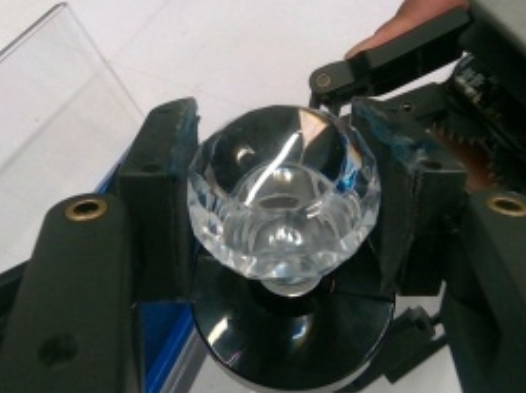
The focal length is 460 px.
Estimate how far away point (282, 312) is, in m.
0.12
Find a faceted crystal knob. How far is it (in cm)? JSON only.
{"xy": [282, 171], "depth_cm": 9.7}
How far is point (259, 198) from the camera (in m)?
0.10
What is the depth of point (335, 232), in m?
0.09
